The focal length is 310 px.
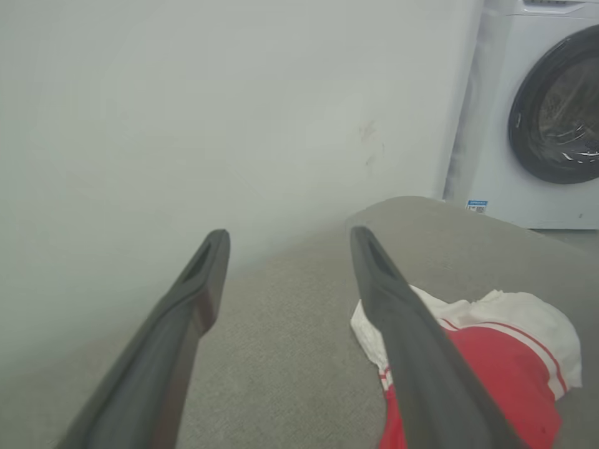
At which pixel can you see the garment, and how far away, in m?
(493,368), 0.237 m

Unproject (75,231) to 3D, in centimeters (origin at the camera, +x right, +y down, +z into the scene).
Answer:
(-31.7, 0.9, 43.2)

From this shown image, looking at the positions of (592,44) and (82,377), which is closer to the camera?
(82,377)

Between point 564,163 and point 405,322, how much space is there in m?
1.423

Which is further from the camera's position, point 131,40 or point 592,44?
point 592,44

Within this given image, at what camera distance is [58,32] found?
34.4cm

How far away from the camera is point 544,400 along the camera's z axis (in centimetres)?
22.4

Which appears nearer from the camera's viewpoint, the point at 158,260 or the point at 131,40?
the point at 131,40

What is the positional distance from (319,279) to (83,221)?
343 millimetres

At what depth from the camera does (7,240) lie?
0.383 metres

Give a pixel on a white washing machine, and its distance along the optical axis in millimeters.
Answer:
(568, 124), 1024 millimeters

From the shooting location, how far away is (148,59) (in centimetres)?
41.5

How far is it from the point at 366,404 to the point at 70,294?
446mm

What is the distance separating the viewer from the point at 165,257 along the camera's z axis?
0.538m

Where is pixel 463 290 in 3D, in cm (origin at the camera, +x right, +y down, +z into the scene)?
(21.2, 8.6, 39.3)

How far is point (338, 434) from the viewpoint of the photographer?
0.248m

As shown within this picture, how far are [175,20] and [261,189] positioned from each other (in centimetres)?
31.5

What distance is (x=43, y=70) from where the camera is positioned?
347 millimetres

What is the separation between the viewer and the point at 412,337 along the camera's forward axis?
6.5cm
